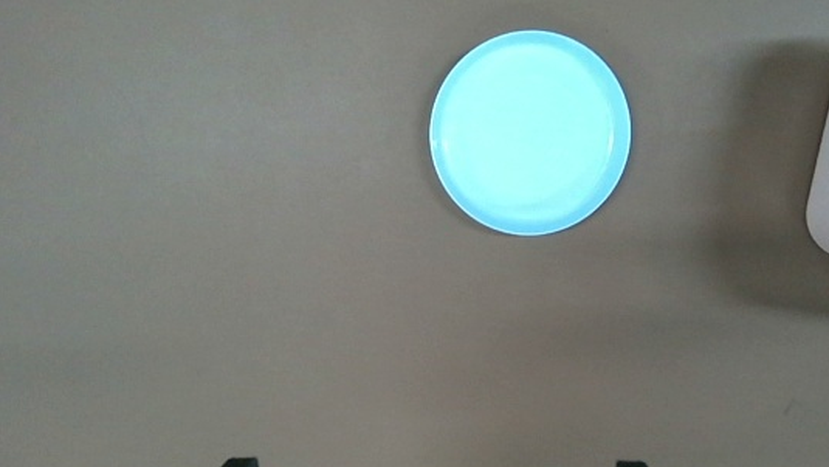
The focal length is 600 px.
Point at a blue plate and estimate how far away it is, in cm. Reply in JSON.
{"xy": [529, 140], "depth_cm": 56.9}
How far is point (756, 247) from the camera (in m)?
0.59
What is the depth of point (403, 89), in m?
0.57
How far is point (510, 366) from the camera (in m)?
0.61
